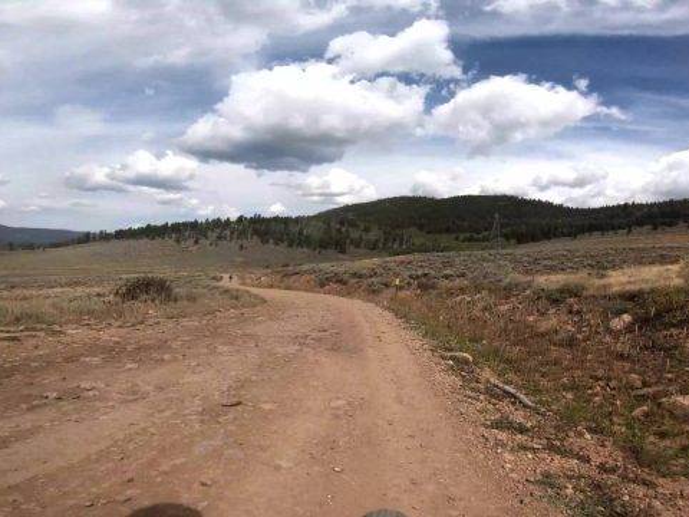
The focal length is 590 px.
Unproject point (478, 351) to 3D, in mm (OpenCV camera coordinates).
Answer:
(3106, 2145, 13537)

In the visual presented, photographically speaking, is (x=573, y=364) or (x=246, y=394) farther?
(x=573, y=364)

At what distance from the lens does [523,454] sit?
6.83 m

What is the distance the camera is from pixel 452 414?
8.13 m

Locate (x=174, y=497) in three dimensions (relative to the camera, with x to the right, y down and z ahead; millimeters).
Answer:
(-1387, 1962, 4994)

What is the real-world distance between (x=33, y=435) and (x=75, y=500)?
6.07ft

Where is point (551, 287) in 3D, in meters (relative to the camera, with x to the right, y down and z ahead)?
(6.76, 0.97, 18.92)

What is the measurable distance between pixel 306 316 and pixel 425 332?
476 centimetres

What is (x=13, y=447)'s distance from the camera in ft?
19.9

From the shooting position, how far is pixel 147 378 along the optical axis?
923 centimetres

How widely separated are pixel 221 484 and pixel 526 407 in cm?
544

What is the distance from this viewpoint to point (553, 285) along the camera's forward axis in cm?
1923

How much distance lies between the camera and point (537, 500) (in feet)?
18.2

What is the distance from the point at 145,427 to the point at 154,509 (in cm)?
216

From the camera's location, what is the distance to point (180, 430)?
675 centimetres

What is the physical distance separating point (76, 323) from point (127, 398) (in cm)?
780

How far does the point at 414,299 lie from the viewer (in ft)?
87.3

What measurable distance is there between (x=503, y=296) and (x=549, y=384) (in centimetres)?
1101

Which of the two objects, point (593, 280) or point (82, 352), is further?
point (593, 280)

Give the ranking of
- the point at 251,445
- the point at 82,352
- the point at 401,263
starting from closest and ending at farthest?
1. the point at 251,445
2. the point at 82,352
3. the point at 401,263

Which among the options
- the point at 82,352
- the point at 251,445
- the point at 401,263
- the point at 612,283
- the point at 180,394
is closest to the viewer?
the point at 251,445

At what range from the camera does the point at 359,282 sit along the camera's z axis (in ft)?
126

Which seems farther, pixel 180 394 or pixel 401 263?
pixel 401 263
